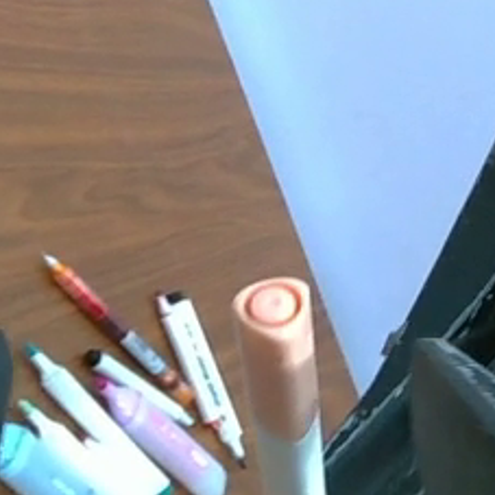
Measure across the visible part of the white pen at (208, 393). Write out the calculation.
Actual size ≈ 10.9 cm
Endpoints: (169, 294), (237, 464)
Apparent size = √((237 − 169)² + (464 − 294)²) = 183 px
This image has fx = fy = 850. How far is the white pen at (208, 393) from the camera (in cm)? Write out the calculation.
Depth = focal length × actual size ÷ apparent size = 850 × 10.9 ÷ 183 = 50.6 cm
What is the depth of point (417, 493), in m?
0.194
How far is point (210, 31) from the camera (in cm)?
69.5
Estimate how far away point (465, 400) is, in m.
0.115
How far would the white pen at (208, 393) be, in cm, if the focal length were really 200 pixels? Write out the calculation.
Depth = focal length × actual size ÷ apparent size = 200 × 10.9 ÷ 183 = 11.9 cm
